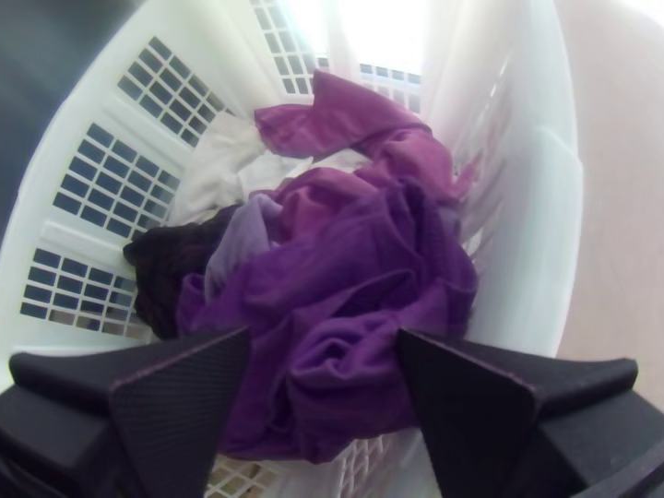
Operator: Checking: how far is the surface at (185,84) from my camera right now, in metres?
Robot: 0.327 m.
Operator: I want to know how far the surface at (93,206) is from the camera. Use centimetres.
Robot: About 27.6 cm.
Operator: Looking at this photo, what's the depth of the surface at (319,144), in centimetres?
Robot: I'd say 36.9 cm.
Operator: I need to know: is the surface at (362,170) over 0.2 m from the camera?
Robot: yes
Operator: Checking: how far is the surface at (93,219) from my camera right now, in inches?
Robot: It's roughly 11.0 in from the lens.
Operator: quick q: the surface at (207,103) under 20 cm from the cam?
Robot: no
